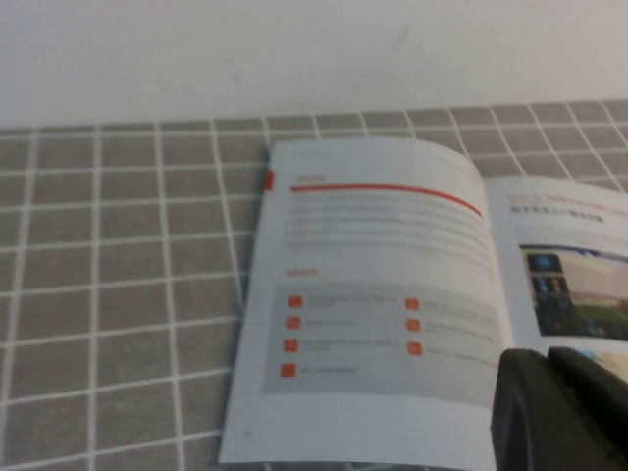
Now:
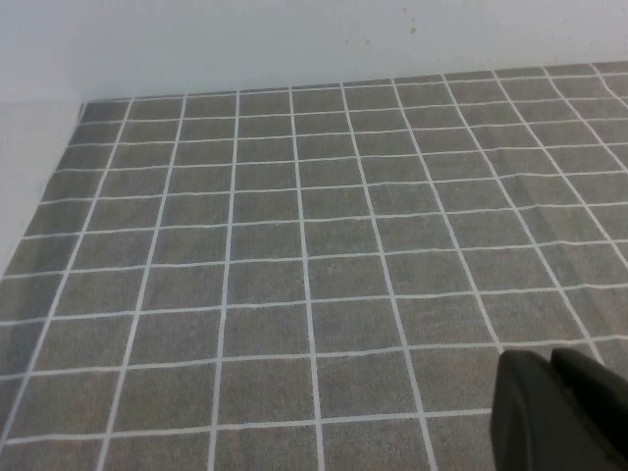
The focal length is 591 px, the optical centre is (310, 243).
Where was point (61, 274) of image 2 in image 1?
out of view
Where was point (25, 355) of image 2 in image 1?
out of view
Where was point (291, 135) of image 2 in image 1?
[92, 205]
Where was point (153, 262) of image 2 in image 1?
out of view
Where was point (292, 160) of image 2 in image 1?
[92, 244]
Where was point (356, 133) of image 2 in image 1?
[165, 203]
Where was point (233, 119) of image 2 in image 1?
[23, 176]
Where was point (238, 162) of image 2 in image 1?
[29, 248]
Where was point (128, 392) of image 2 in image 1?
out of view
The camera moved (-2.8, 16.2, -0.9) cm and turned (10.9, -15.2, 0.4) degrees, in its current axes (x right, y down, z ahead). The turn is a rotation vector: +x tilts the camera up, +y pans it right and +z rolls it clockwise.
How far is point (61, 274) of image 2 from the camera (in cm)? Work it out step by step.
Same point in image 1: out of view, so can't triangulate
Depth by eye ≈ 38.5 cm
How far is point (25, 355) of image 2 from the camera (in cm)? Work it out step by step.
Same point in image 1: out of view, so can't triangulate
Depth by eye ≈ 33.2 cm
